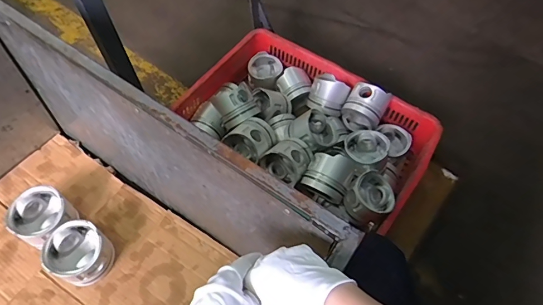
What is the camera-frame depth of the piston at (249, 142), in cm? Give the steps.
Edges: (236, 151), (267, 122)
Real size parallel to the image plane ≈ 10.6 cm
Size in the image = √((267 − 236)² + (151 − 122)²) = 42 px
Focal length ≈ 400 px
Depth = focal length × real size ÷ size in the image = 400 × 10.6 ÷ 42 = 101.0 cm
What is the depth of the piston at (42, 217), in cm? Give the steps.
Edges: (11, 233), (61, 194)
Real size parallel to the image plane ≈ 12.8 cm
Size in the image = √((61 − 11)² + (233 − 194)²) = 63 px
Depth = focal length × real size ÷ size in the image = 400 × 12.8 ÷ 63 = 81.3 cm
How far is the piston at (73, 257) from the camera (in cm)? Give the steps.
Edges: (54, 231), (102, 277)
Real size parallel to the image plane ≈ 12.9 cm
Size in the image = √((102 − 54)² + (277 − 231)²) = 66 px
Depth = focal length × real size ÷ size in the image = 400 × 12.9 ÷ 66 = 78.2 cm
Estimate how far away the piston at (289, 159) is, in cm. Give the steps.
Edges: (262, 154), (300, 178)
Real size parallel to the image plane ≈ 11.0 cm
Size in the image = √((300 − 262)² + (178 − 154)²) = 45 px
Depth = focal length × real size ÷ size in the image = 400 × 11.0 ÷ 45 = 97.8 cm
